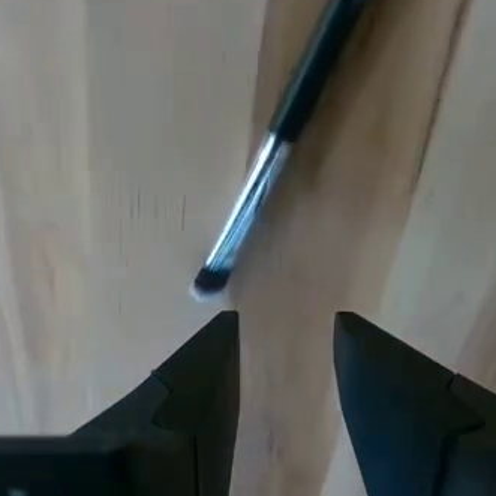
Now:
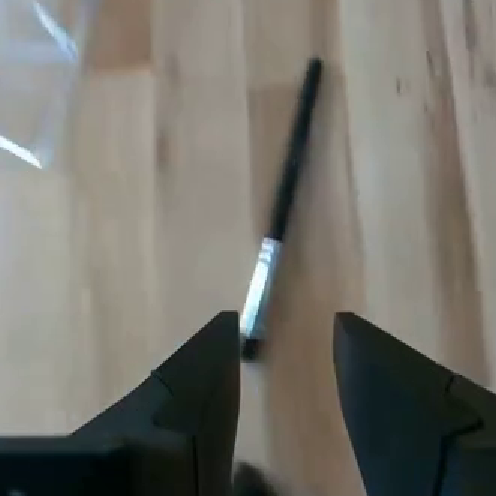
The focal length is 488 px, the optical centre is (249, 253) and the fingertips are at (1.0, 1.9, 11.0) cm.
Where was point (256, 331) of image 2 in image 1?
[229, 264]
